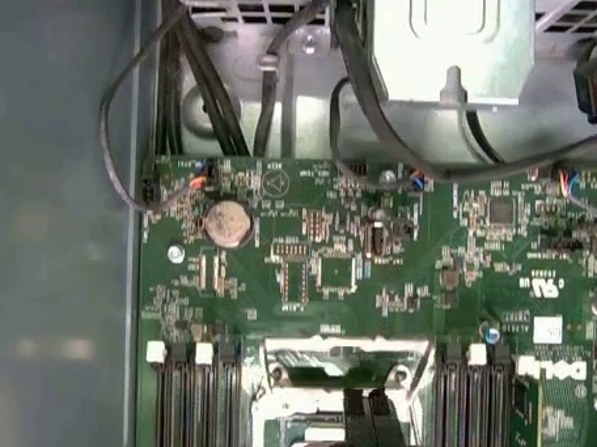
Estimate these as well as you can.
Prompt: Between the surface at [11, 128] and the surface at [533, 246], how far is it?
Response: 8.3 inches

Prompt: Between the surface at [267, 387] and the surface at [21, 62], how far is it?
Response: 6.4 inches

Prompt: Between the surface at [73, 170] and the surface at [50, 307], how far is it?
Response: 1.9 inches

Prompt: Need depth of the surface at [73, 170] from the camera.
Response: 7.1 inches

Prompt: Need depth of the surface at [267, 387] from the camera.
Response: 9.4 inches

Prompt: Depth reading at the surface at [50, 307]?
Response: 6.6 inches

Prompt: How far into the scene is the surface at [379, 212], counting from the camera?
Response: 8.9 inches

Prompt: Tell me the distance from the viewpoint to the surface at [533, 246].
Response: 9.3 inches

